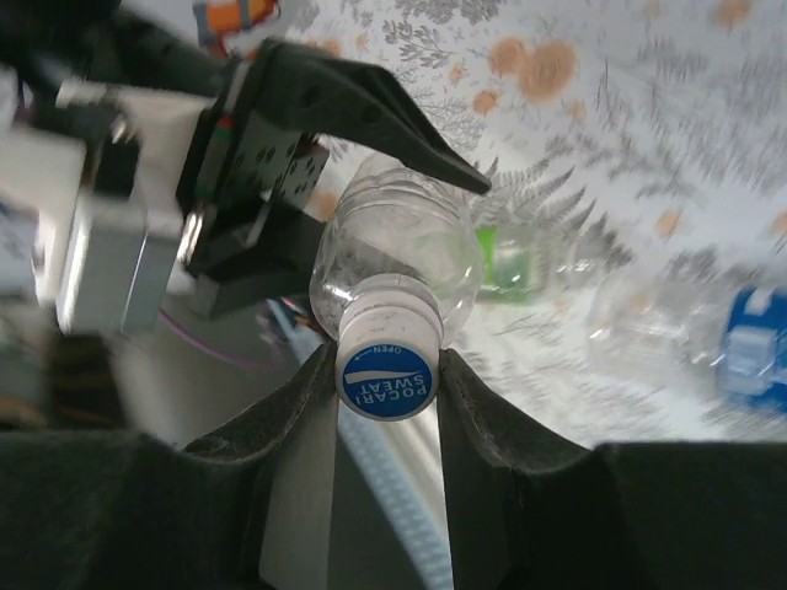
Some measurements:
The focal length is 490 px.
- For someone standing behind the camera and looking the same way, is the blue-labelled bottle at <750, 338> to their right or left?
(A) right
(B) left
- (A) right
- Would it be a mistake to say the blue-labelled bottle at <750, 338> is farther from the camera than the bottle cap at <390, 364>?
(A) yes
(B) no
- (B) no
- Would the left arm have the shorter reach to the blue-labelled bottle at <750, 338>, if arms stood at the photo's left and right edges?
(A) no
(B) yes
- (A) no
- If the bottle cap at <390, 364> and the blue-labelled bottle at <750, 338> swapped places, would the bottle cap at <390, 364> look smaller to the camera afterward?
(A) yes
(B) no
- (A) yes
